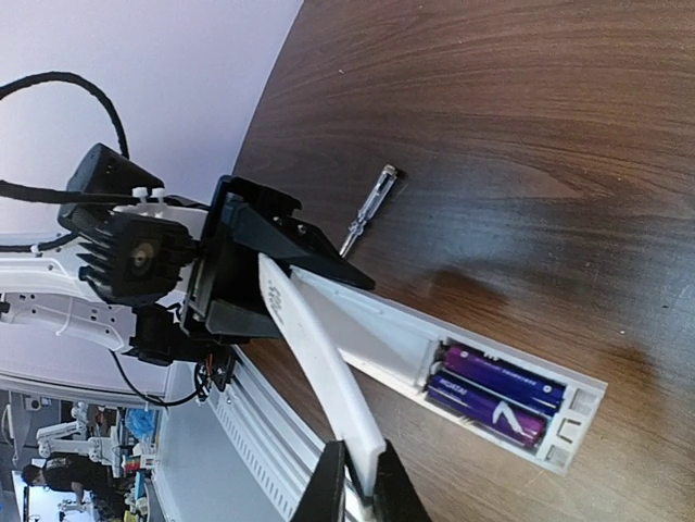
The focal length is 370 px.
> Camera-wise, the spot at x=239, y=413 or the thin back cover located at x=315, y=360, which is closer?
thin back cover located at x=315, y=360
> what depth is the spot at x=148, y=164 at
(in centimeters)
60.9
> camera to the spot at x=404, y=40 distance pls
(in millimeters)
373
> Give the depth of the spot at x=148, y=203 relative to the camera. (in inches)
6.7
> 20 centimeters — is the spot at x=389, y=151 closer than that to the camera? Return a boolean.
False
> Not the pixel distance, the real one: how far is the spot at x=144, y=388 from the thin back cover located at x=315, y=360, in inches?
31.0
